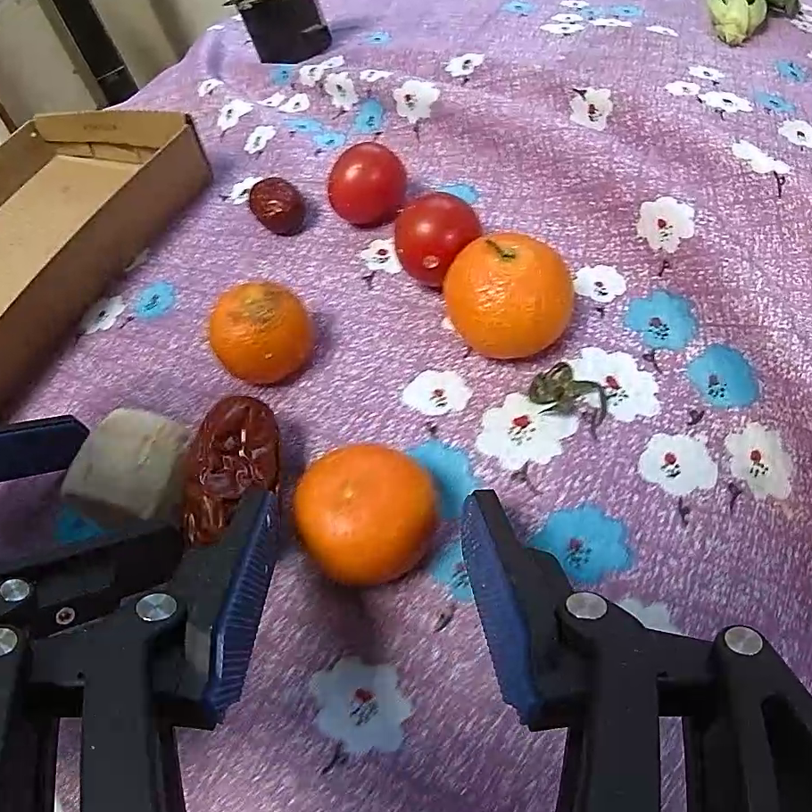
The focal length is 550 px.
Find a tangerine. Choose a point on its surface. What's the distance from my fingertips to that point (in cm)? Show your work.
Where the fingertips would meet: pixel (371, 512), depth ≈ 12.9 cm
Tangerine: pixel (367, 514), depth ≈ 11.2 cm
Ahead = object depth - fingertip depth = 11.2 - 12.9 = -1.7 cm
Right of the fingertips ≈ -0.1 cm
Down from the fingertips ≈ -0.4 cm
Distance = √(ahead² + right² + down²) = √((-1.7)² + (-0.1)² + (-0.4)²) = 1.7 cm
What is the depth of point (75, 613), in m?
0.099
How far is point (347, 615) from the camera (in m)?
0.123
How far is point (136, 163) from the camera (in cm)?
30.1
